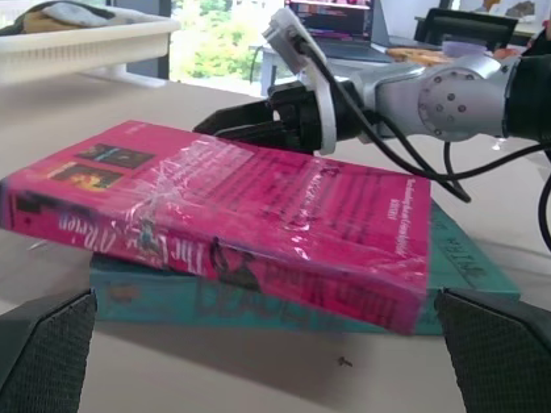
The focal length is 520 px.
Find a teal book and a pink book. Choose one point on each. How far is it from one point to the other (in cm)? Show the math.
Teal book: pixel (134, 292), depth ≈ 27.3 cm
Pink book: pixel (325, 233), depth ≈ 25.4 cm
Offset in the image plane ≈ 10.1 cm
Depth offset = 27.3 - 25.4 = 1.9 cm
Distance = √(offset in the image plane² + depth offset²) = √(10.1² + 1.9²) = 10.3 cm
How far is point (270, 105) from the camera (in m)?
0.396
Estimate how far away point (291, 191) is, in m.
0.298
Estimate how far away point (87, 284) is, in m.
0.310
